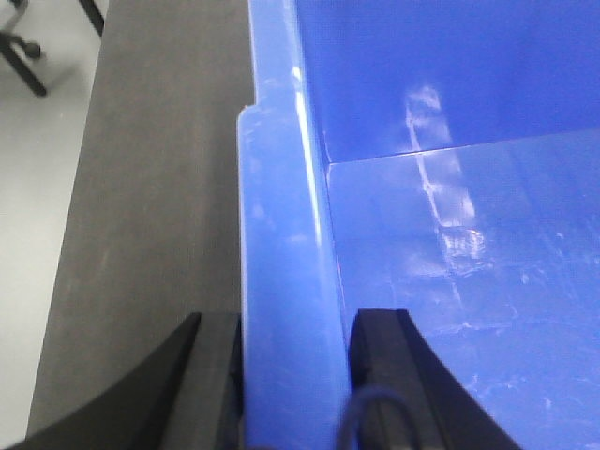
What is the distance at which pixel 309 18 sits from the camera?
222mm

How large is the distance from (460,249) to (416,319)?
2.00 inches

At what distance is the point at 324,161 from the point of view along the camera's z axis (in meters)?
0.336

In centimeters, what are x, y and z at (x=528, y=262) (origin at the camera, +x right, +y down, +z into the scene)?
(14.1, 3.4, 27.6)

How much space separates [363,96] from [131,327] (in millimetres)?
306

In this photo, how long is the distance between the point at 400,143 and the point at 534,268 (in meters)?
0.115

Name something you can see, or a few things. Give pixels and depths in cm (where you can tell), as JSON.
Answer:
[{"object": "blue bin", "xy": [450, 187], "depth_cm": 30.8}, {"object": "black castored leg", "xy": [22, 63]}]

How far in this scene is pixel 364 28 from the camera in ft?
0.770

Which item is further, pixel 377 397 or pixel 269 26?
pixel 269 26

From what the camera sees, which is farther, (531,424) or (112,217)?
(112,217)

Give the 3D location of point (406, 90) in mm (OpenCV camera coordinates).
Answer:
(70, -69, 276)

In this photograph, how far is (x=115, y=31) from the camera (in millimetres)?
699

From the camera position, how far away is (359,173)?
0.324 m

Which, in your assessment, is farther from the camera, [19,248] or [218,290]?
[19,248]

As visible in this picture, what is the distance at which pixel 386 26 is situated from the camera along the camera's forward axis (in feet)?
0.770

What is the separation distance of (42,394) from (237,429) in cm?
40.9

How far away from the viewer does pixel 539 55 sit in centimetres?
25.8

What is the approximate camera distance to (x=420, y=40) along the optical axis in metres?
0.243
